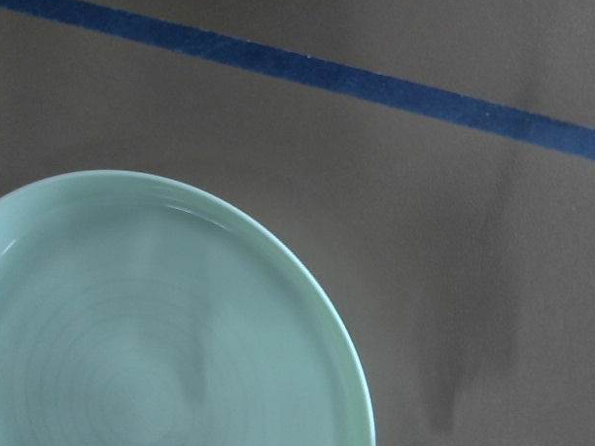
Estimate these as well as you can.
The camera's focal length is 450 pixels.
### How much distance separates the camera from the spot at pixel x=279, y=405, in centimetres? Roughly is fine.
16 cm

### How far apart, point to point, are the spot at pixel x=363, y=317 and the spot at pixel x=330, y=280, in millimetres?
18 mm

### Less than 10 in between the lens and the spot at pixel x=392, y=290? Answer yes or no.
yes

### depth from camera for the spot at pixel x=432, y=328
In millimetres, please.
159 mm

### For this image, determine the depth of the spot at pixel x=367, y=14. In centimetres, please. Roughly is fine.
15 cm

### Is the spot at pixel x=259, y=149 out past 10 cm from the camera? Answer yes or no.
yes

